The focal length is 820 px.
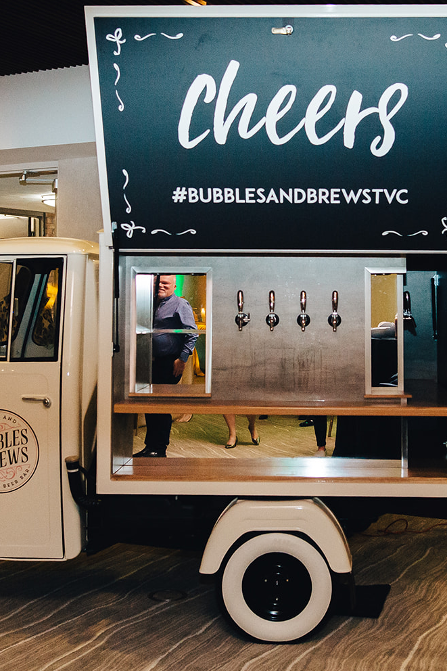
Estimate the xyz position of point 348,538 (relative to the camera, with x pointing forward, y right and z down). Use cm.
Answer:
(559, 83, 133)

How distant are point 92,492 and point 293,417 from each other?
3.45 ft

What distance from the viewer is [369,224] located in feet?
12.0

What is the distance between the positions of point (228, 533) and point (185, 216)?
4.80 feet

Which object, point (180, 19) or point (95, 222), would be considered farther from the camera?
point (95, 222)

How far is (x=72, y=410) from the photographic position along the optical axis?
4005 mm

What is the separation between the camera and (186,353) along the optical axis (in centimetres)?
410

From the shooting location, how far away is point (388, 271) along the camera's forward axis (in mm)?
3959

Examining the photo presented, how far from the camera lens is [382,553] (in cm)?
524

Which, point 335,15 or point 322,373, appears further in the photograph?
point 322,373

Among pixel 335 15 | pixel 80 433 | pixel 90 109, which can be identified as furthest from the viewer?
pixel 90 109

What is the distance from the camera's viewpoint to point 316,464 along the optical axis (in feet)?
13.8

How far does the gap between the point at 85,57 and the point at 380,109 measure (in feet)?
13.0

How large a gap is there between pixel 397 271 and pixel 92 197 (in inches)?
174

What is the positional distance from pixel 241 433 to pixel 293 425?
255 millimetres

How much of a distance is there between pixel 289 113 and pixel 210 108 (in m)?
0.35

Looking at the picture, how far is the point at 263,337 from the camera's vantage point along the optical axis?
4.09 m

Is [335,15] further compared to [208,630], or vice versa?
[208,630]

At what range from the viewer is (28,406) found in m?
4.01

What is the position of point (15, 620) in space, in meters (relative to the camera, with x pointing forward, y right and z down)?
(4.15, -1.01, 1.38)

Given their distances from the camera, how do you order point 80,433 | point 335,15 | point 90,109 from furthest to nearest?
1. point 90,109
2. point 80,433
3. point 335,15

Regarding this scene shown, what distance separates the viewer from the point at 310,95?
138 inches

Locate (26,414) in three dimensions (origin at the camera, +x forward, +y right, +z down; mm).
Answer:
(4015, -950, 379)
